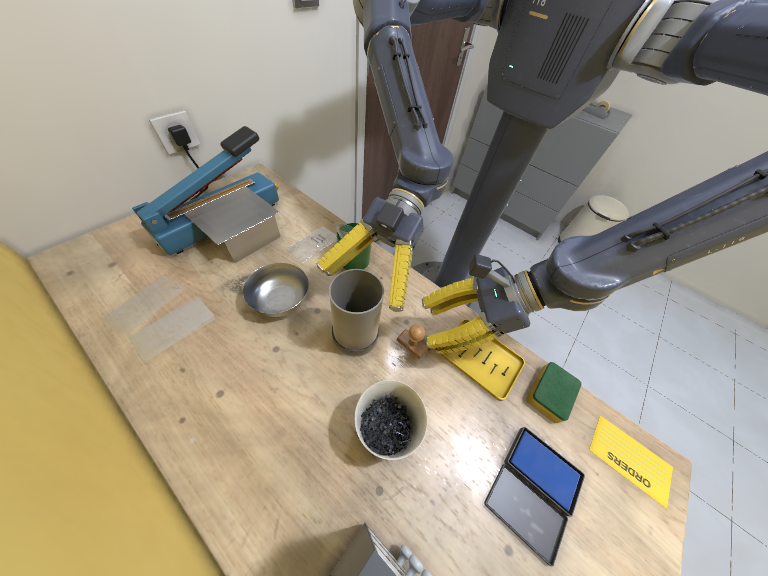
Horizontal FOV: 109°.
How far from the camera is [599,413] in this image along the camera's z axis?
530 millimetres

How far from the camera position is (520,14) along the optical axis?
2.217 ft

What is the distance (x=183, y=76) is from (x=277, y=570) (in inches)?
38.26

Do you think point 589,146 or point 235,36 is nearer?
point 235,36

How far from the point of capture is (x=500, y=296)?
0.414 m

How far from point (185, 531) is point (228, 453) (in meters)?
0.095

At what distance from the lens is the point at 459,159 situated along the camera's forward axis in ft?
7.256

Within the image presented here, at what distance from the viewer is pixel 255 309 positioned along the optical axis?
558 mm

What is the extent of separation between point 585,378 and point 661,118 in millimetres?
1552

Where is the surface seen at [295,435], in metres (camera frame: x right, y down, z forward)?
(-0.148, 0.247, 0.460)

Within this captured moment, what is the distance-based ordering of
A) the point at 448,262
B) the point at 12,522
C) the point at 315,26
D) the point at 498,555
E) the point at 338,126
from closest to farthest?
the point at 12,522, the point at 498,555, the point at 315,26, the point at 338,126, the point at 448,262

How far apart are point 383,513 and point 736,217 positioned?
0.567 meters

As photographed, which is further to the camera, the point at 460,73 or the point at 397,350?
the point at 460,73

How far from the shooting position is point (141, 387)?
480mm

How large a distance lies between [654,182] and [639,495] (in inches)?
82.82

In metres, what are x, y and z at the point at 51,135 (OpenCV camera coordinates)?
(-0.658, -0.302, 0.543)

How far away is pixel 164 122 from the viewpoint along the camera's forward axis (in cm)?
65.7

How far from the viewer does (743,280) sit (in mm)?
1750

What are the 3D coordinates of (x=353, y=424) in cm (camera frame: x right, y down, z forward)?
(-5.3, 23.8, 47.8)

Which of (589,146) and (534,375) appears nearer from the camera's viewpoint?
(534,375)

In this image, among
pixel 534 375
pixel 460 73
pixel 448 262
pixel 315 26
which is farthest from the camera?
pixel 460 73

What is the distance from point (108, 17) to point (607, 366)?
2.253 m

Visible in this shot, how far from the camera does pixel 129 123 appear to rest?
2.029 feet
